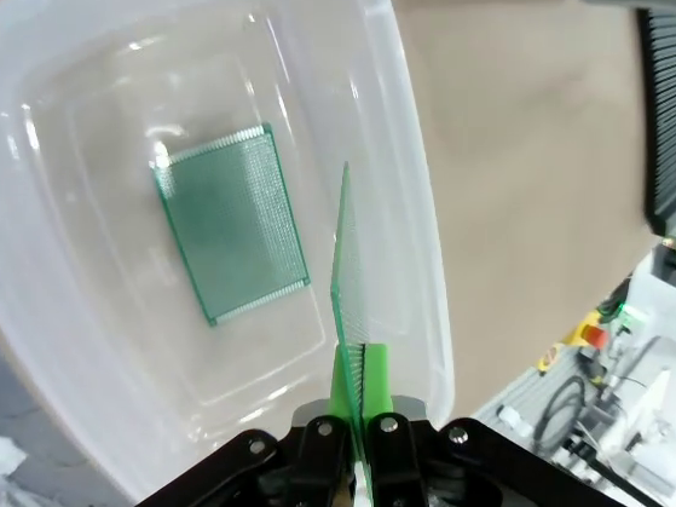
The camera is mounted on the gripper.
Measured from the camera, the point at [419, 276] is 10 inches away.
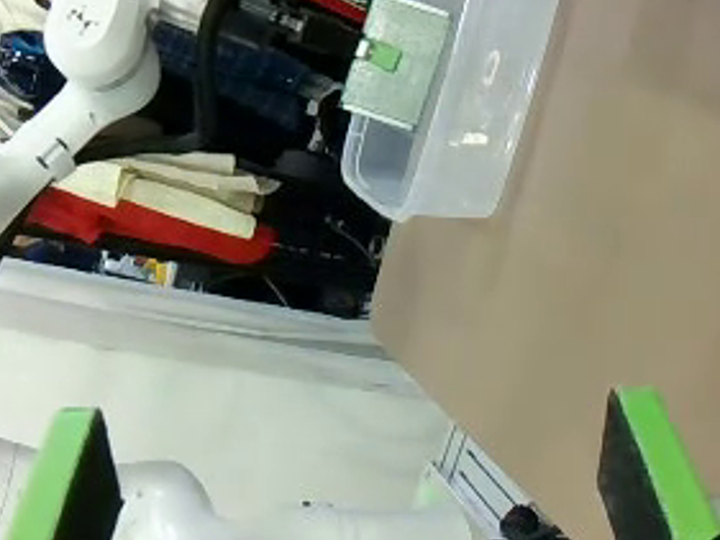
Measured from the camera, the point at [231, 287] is 99 inches away.
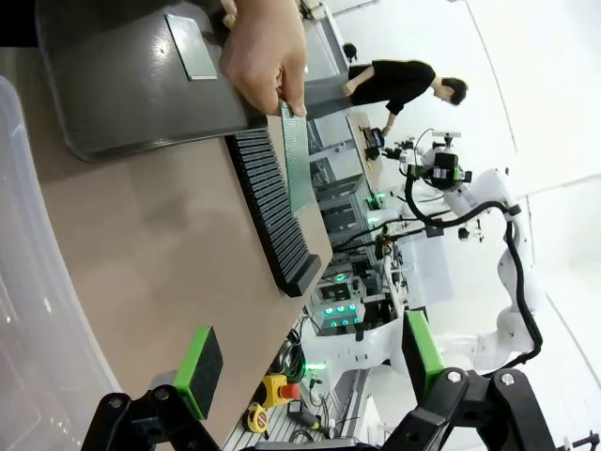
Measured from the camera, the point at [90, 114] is 13 inches away.
